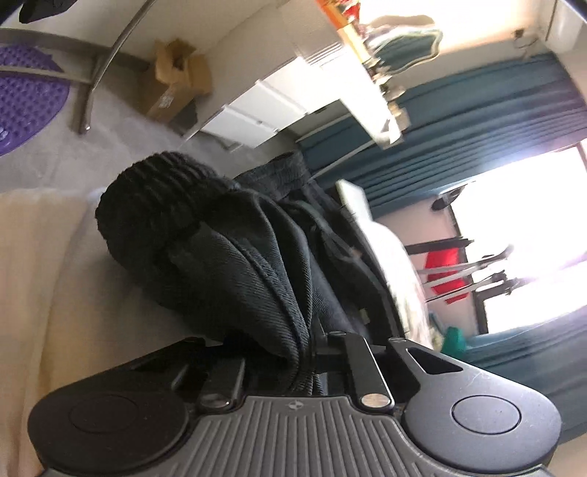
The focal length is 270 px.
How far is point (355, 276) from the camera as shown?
309 mm

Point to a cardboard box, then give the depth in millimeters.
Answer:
[176,80], 815 millimeters

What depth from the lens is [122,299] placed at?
149 mm

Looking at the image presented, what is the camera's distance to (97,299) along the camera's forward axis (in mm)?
134

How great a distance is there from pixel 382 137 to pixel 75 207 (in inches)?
66.80

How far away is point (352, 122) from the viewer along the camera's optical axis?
1.81 meters

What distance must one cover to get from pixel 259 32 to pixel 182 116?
517mm

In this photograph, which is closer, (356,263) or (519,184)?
(356,263)

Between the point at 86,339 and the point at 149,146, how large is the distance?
1.01 m

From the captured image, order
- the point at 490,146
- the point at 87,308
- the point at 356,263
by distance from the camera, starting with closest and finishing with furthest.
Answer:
1. the point at 87,308
2. the point at 356,263
3. the point at 490,146

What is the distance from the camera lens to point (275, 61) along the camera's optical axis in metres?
0.80

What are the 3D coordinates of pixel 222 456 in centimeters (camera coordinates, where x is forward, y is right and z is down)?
(4.2, -1.5, 3.9)

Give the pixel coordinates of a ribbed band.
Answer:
(154, 198)

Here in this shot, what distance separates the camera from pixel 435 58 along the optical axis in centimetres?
127.6

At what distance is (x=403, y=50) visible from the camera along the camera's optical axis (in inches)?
46.23

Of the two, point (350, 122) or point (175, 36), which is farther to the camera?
point (350, 122)

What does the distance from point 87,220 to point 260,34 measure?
1087mm

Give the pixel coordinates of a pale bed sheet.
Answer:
(33,278)

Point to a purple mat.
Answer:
(26, 98)

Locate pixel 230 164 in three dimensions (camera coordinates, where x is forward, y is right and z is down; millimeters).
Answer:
(1280, -328, -453)

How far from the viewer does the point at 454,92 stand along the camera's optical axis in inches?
58.12
